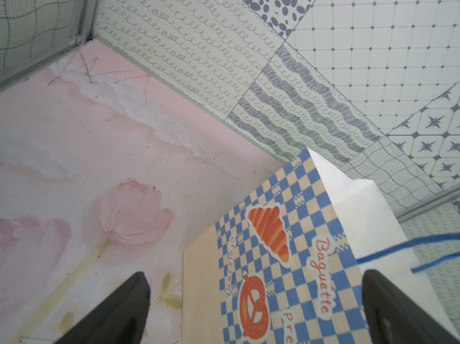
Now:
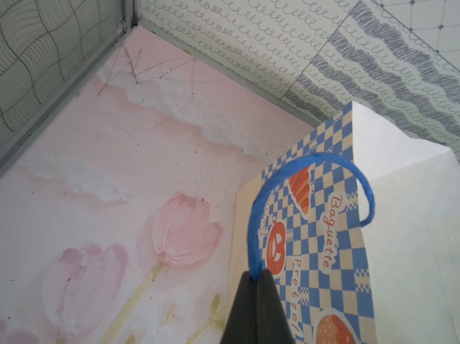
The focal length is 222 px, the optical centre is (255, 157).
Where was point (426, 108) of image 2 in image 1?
[333, 129]
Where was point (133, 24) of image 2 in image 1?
[88, 39]
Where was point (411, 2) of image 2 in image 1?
[314, 49]
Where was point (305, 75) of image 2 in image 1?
[245, 99]
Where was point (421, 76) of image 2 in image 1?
[326, 103]
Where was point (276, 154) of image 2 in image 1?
[223, 161]
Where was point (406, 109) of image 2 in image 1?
[320, 130]
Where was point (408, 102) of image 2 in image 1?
[321, 124]
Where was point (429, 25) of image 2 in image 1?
[326, 66]
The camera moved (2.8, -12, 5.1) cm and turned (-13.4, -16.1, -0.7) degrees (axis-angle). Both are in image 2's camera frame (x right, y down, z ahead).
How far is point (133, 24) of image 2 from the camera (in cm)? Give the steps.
Match in image 1: (88, 39)
Lens distortion: small, but non-square pixels can throw off triangulation
Depth by eye ≈ 49.7 cm
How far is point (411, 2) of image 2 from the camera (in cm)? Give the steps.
Match in image 1: (314, 49)
Lens distortion: small, but non-square pixels can throw off triangulation
Depth by eye ≈ 35.8 cm
